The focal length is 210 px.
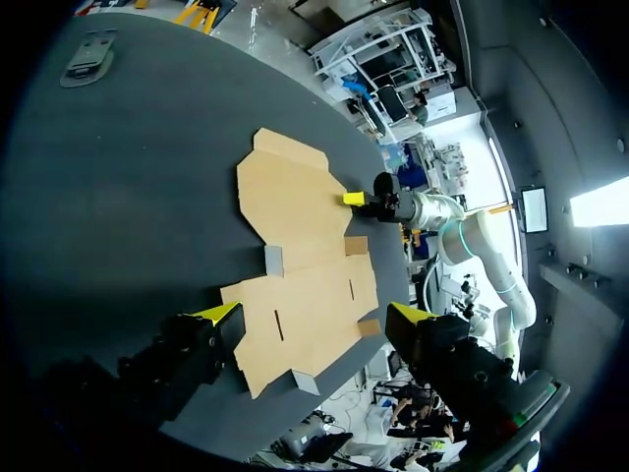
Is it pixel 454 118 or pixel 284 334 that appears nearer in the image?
pixel 284 334

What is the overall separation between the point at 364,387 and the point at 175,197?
236.2 cm

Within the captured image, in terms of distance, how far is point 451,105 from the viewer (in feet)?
9.882

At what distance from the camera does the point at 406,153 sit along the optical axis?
4.043 m

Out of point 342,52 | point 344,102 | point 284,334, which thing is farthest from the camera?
point 344,102

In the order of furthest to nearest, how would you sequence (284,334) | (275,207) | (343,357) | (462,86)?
(462,86), (343,357), (275,207), (284,334)

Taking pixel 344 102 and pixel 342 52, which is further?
pixel 344 102

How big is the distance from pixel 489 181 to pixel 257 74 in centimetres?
509.8

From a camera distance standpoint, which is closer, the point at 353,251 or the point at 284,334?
the point at 284,334

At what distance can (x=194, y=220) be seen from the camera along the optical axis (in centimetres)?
19.1

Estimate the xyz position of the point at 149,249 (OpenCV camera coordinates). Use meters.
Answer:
(-0.155, 0.017, 0.148)

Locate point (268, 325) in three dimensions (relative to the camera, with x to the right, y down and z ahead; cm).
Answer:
(-5.9, 11.8, 23.4)

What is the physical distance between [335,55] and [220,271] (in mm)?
3179

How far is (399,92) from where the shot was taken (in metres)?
2.998

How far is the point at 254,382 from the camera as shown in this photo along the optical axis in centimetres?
19.0

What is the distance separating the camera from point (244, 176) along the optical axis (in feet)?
0.810

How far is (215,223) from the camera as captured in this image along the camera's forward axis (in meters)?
0.212

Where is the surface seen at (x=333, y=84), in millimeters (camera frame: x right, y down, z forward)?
(240, -2008, 2330)

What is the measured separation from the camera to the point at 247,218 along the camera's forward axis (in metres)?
0.241

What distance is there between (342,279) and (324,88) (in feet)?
9.532

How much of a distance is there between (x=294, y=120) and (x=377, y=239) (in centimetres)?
37.6

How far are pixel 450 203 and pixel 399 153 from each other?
3409 mm

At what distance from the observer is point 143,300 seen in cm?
13.2
